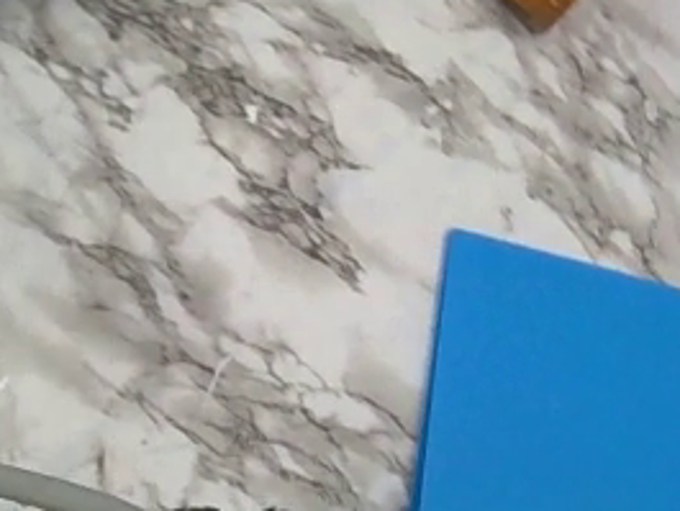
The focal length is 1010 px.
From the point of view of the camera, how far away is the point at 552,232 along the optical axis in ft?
1.605

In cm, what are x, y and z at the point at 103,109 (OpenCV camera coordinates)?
(-10.2, -6.2, 44.2)

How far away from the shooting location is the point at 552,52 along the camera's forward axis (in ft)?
1.703

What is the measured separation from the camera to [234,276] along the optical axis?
1.434ft

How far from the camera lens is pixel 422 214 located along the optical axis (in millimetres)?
472

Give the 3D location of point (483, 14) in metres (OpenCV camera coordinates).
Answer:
(0.069, -0.115, 0.514)

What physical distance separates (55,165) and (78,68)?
1.80 inches

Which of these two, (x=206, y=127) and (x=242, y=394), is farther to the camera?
(x=206, y=127)

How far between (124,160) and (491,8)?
199 millimetres

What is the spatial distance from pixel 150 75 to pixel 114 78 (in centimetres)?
1.6

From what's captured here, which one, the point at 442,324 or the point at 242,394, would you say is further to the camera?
the point at 442,324

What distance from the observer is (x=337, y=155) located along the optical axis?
0.468 meters

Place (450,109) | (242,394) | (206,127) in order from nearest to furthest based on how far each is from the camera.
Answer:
(242,394)
(206,127)
(450,109)

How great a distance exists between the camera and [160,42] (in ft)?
1.505

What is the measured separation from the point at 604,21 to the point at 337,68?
0.147 metres

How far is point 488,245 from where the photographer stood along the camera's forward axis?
1.556 feet

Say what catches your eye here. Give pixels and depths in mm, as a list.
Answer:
- blue card (586, 473): 448 mm

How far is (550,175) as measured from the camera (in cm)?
49.8
